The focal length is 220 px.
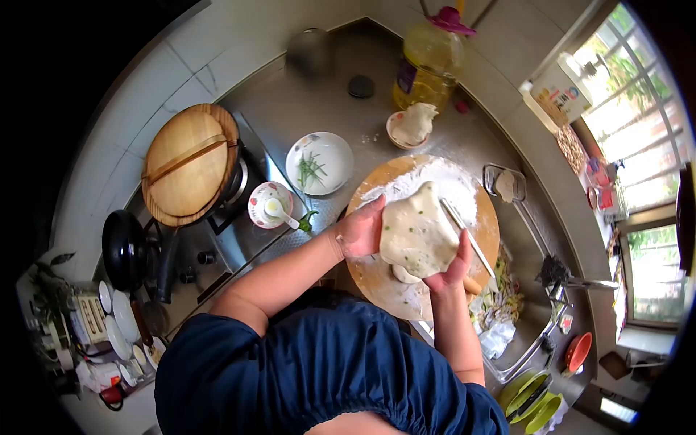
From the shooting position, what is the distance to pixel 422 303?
0.470 m

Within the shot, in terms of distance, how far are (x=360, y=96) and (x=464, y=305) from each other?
624 mm

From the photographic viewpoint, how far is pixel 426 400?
0.174 metres

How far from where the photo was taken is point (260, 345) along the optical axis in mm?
187

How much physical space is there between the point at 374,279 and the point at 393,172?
9.86 inches

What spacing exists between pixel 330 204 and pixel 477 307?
65.5 cm

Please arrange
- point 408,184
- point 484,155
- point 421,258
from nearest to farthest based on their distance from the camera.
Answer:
point 421,258, point 408,184, point 484,155

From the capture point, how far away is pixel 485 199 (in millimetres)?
504

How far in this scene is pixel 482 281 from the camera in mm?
477

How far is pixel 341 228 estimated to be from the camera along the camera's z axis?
0.357 meters

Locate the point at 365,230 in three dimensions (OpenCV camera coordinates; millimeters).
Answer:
(20, 19, 366)

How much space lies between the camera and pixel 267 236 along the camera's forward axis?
1.861 ft

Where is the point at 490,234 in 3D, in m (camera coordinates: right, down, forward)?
(0.349, 0.040, 0.491)

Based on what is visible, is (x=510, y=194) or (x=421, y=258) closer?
(x=421, y=258)

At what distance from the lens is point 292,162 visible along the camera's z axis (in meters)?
0.555

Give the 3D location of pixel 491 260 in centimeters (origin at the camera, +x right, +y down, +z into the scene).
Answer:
(35.2, 10.5, 48.2)

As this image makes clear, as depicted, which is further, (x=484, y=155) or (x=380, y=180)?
(x=484, y=155)

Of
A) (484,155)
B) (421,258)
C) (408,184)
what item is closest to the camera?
(421,258)

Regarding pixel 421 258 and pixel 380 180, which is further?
pixel 380 180

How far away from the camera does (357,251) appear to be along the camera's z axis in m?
0.374

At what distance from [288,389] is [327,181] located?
483 millimetres

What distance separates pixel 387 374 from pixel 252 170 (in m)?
0.589

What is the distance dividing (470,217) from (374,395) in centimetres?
45.8
